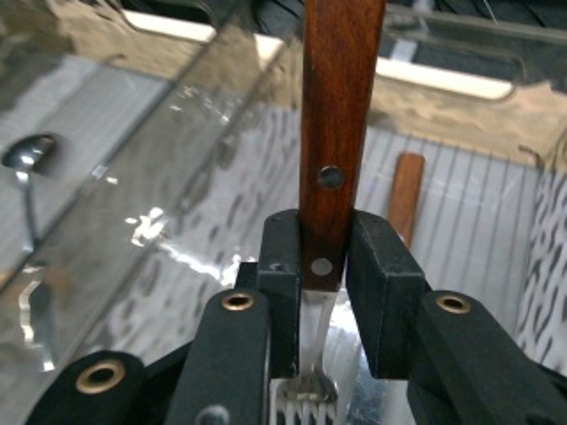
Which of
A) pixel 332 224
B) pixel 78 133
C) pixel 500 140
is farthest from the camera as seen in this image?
pixel 78 133

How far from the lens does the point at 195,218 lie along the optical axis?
167 millimetres

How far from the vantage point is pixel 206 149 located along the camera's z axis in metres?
0.231

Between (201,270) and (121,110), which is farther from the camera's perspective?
(121,110)

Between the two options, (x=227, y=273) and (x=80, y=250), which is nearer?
(x=80, y=250)

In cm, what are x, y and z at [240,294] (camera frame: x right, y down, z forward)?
(-0.8, 1.5, 7.1)

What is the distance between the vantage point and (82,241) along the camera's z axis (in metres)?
0.163

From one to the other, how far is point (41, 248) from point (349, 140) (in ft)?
0.413

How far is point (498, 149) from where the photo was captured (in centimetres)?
23.7

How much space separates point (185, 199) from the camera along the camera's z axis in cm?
15.4

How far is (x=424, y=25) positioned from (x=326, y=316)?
16.1 centimetres

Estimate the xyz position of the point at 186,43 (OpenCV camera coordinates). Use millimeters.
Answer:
(-71, -124, 281)

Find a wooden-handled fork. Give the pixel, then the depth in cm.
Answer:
[339, 107], 7.6 cm

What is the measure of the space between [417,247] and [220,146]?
12.0cm

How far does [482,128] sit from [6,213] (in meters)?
0.307

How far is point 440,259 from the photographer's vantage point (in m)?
0.207

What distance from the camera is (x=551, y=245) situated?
17.8 centimetres

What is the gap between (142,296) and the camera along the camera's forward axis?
0.686ft
